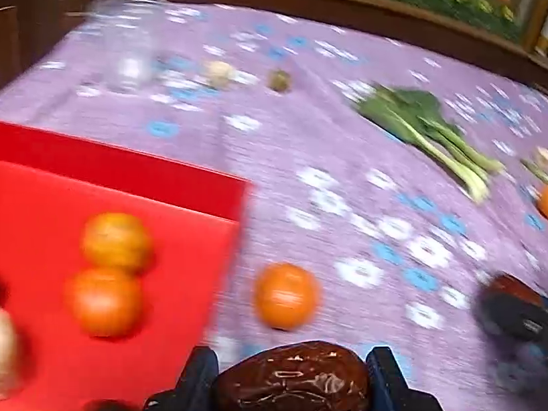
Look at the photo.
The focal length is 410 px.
### Give your best guess for how wide the loose orange located at (285,294) is. Use a full sentence.
A gripper closing on the loose orange located at (285,294) needs an opening of about 0.034 m.

### distance camera the loose orange located at (285,294)
Use a full sentence.
From where the picture was taken, the loose orange located at (285,294) is about 0.198 m away.

### Between the red tray located at (106,177) and the wrinkled brown date located at (292,393), which is at greater depth? Use a full sentence.
Looking at the red tray located at (106,177) and the wrinkled brown date located at (292,393), the one further back is the red tray.

### How far is the wrinkled brown date located at (292,393) from the red tray located at (106,177)? Use a full sentence.
distance from the wrinkled brown date located at (292,393) to the red tray located at (106,177) is roughly 0.203 m

